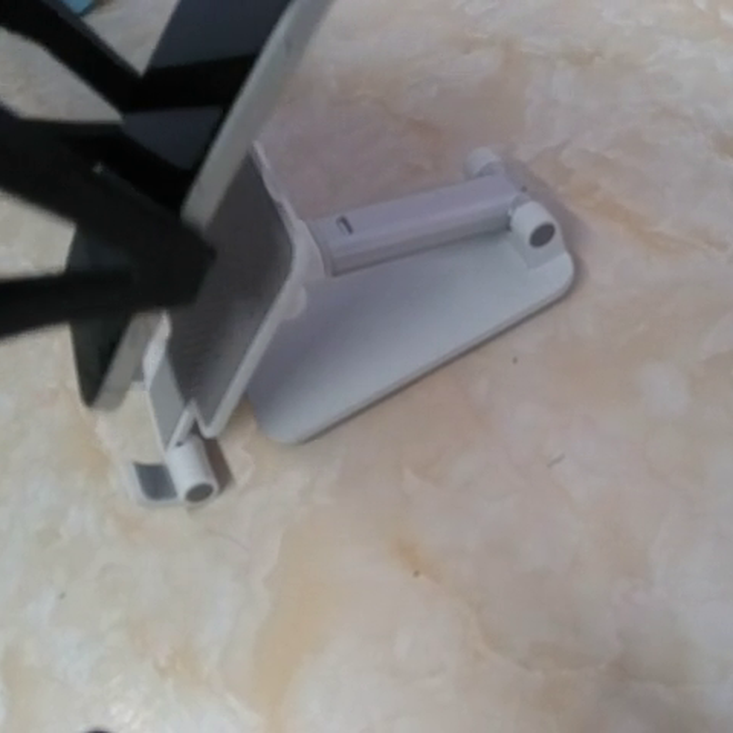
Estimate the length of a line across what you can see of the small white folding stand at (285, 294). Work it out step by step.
True span ≈ 14.0 cm
Edges: (144, 376), (504, 169)
Span in the image = sqrt((504 - 144)^2 + (376 - 169)^2) = 415 px
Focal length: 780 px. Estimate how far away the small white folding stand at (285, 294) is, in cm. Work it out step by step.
Depth = focal length * true span / span in the image = 780 * 14.0 / 415 = 26.3 cm
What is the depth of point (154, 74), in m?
0.192
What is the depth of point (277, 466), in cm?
23.3
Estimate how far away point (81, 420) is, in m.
0.263
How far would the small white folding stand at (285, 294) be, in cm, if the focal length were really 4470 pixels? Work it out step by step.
Depth = focal length * true span / span in the image = 4470 * 14.0 / 415 = 150.8 cm
